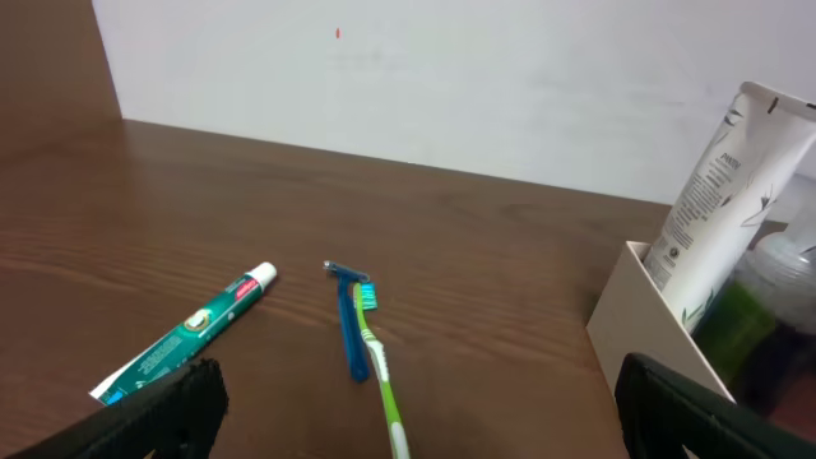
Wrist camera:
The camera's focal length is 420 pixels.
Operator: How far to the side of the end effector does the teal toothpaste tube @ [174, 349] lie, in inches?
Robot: left by 6.3 inches
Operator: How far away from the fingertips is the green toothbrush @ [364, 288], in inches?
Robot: about 10.5 inches
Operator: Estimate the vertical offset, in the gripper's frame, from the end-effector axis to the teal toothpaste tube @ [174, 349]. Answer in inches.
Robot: down by 4.8 inches
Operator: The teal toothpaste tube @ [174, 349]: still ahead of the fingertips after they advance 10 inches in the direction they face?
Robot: no
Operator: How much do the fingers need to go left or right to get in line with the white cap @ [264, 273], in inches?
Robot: left by 4.8 inches
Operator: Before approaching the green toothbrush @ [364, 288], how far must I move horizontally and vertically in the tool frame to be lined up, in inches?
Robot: left by 1.6 inches, down by 5.1 inches
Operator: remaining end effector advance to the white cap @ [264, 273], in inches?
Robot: about 8.8 inches
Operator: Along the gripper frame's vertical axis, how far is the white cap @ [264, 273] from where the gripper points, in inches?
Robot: down by 4.4 inches
